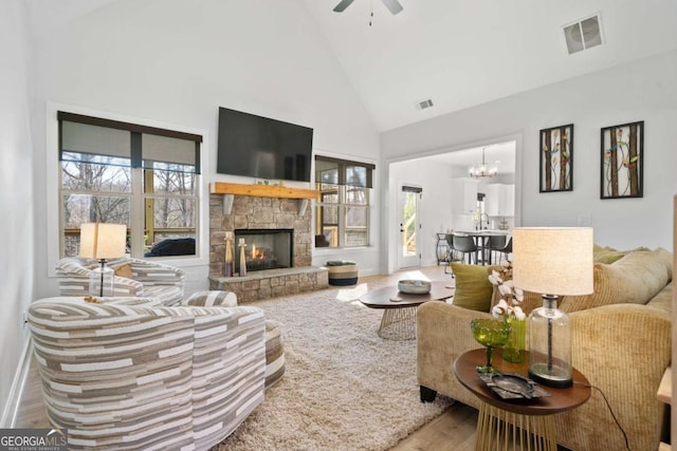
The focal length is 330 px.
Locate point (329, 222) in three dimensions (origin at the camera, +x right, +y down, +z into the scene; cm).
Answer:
(-17, -6, 640)

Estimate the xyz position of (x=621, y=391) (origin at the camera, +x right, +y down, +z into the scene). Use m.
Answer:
(1.14, 0.67, 1.35)

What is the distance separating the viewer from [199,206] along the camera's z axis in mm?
4656

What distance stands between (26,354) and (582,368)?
12.6 feet

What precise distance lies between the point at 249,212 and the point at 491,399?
173 inches

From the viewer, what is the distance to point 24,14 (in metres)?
2.87

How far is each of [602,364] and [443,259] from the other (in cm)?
768

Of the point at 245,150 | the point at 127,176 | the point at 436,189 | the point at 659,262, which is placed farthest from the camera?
the point at 436,189

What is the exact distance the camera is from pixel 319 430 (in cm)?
179

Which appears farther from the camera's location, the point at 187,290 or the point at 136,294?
the point at 187,290

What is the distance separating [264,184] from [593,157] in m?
4.46

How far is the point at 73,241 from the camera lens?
390 centimetres

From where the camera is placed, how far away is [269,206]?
17.4 ft

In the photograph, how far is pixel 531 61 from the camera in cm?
444

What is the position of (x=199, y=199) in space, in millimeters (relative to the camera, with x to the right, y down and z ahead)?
(-1939, -369, 4656)

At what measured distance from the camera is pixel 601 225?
415cm

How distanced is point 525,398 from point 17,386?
2.92 meters

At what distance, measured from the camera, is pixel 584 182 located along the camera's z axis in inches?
169

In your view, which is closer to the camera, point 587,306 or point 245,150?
point 587,306

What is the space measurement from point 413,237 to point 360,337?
540 centimetres

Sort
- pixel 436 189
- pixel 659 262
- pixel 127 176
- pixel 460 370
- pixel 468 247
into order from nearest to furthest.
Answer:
pixel 460 370 → pixel 659 262 → pixel 127 176 → pixel 468 247 → pixel 436 189

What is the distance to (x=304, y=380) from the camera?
7.69ft

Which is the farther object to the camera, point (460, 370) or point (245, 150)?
point (245, 150)
